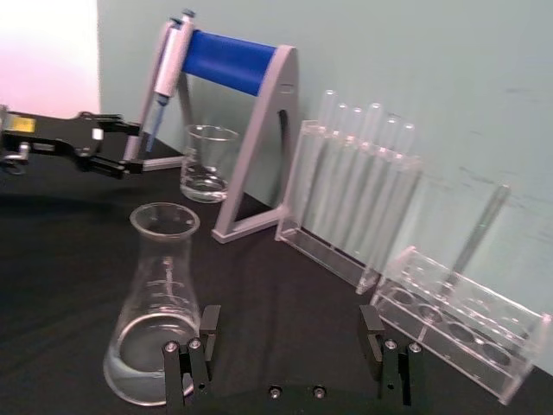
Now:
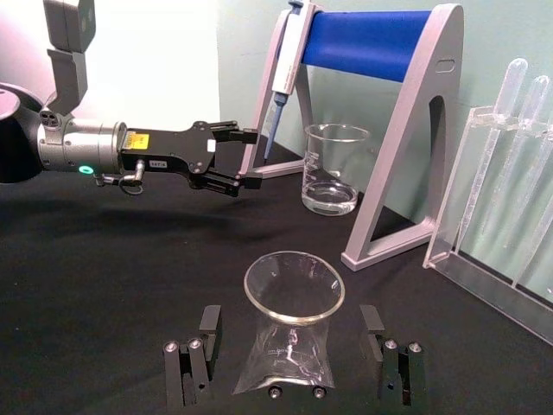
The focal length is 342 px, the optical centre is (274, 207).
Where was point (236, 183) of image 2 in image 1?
[120, 167]
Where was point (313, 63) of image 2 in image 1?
[191, 73]
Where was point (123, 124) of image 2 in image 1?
[4, 106]
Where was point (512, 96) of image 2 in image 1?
[328, 115]
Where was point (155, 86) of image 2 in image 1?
[24, 72]
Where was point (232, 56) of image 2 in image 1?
[115, 53]
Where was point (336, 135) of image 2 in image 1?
[211, 135]
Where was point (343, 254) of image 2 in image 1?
[213, 230]
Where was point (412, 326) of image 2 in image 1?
[262, 278]
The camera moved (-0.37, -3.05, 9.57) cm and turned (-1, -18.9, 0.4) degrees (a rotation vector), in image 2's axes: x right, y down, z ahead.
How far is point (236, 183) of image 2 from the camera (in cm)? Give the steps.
In image 1: (120, 167)
Lens distortion: small
Without the rotation = (120, 167) rotated by (1, 18.9, -0.4) degrees = (242, 165)
Shift in y = 165 - 183 = -18 px
Pixels from centre = 165 - 207 = -42 px
Depth = (focal length · move down - pixels from centre · move ahead) / shift = (342 · (-3.05) - (-42) · 9.57) / (-18) = (-1043.1 - (-401.94)) / (-18) = -641.16 / (-18) = 35.6 cm
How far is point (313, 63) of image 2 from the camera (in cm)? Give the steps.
In image 1: (191, 73)
Lens distortion: small
Without the rotation = (191, 73) rotated by (1, 18.9, -0.4) degrees = (304, 70)
Shift in x = 304 - 313 = -9 px, too small to triangulate
Estimated depth ≈ 46.1 cm
